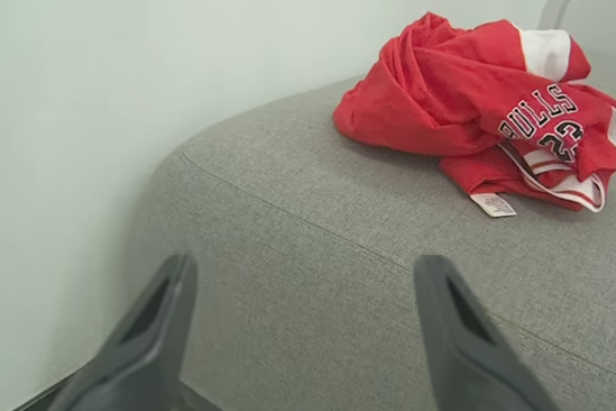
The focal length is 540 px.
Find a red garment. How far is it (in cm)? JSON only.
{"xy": [469, 94], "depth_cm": 41.0}
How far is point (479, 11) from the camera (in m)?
1.176
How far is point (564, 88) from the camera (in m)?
0.405
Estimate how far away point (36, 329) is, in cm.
55.3
